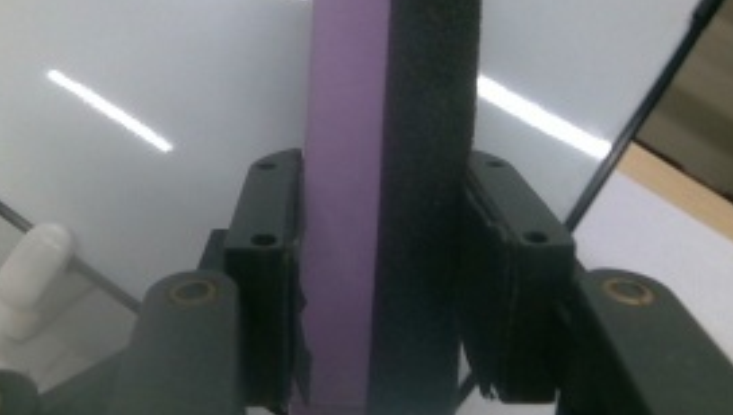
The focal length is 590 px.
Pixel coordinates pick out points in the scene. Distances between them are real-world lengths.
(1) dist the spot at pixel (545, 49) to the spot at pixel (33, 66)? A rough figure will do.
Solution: 13 centimeters.
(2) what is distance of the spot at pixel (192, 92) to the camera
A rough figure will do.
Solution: 14 centimeters.
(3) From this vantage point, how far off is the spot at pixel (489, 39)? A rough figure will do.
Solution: 14 centimeters.
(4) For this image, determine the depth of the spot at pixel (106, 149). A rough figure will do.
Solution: 14 centimeters.
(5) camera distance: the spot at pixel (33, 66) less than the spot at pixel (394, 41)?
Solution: No.
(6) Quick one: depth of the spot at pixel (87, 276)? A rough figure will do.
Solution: 14 centimeters.
